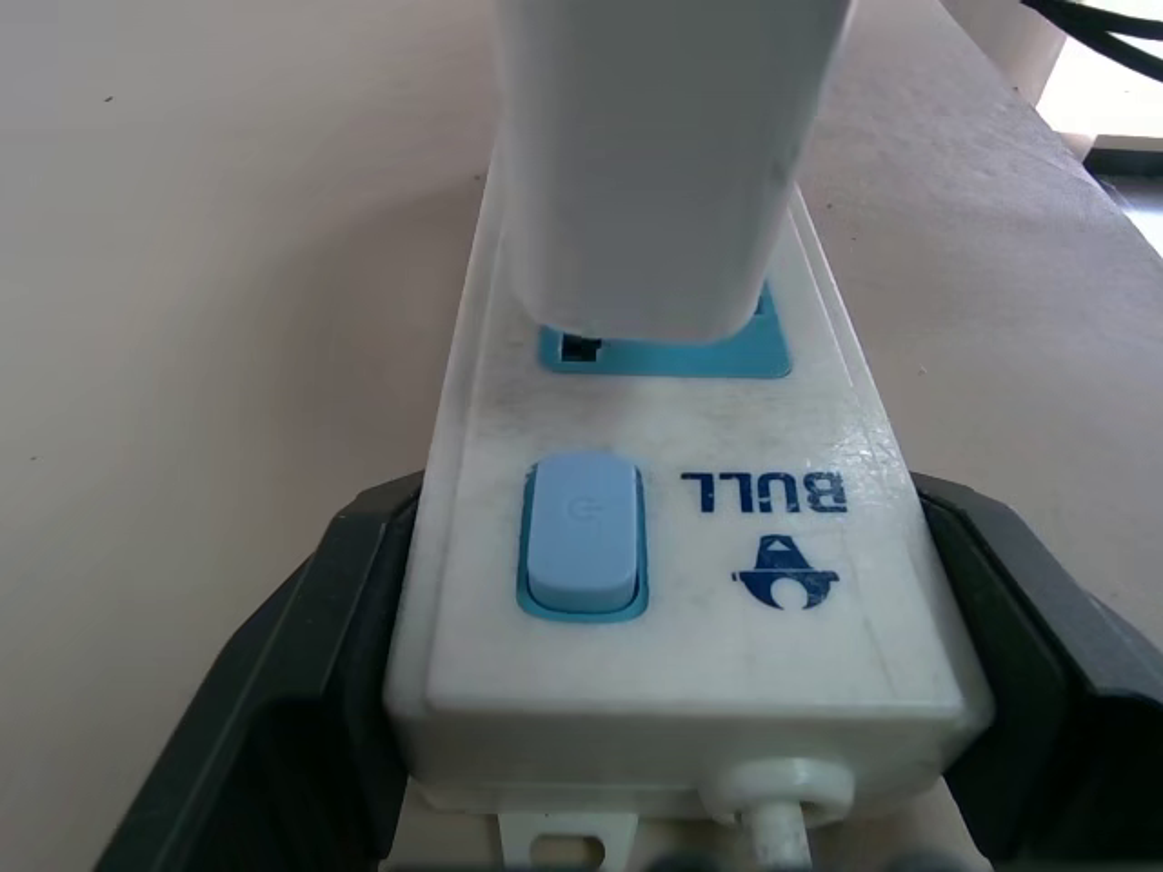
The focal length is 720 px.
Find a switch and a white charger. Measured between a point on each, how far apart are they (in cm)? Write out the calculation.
Switch: at (582, 535), depth: about 7.4 cm
White charger: at (656, 164), depth: about 6.1 cm
Offset across the image: about 3.4 cm
Depth offset = 7.4 - 6.1 = 1.3 cm
Total distance = sqrt(offset across the image^2 + depth offset^2) = sqrt(3.4^2 + 1.3^2) = 3.6 cm
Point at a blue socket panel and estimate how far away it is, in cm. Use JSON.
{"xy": [765, 347], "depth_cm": 10.0}
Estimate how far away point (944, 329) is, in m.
0.154
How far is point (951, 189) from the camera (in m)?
0.196
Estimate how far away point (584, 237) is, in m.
0.067
